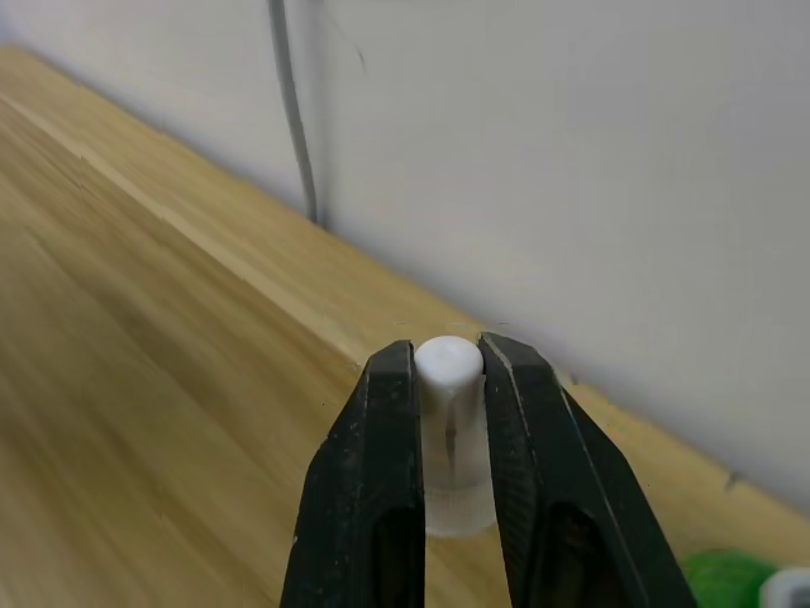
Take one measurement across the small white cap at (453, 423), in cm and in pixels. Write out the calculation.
True span ≈ 4.2 cm
Edge pixels: (447, 335), (461, 535)
Apparent span = √((461 - 447)² + (535 - 335)²) = 200 px
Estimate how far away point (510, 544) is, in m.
0.071
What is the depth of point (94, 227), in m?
0.305
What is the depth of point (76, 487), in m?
0.199
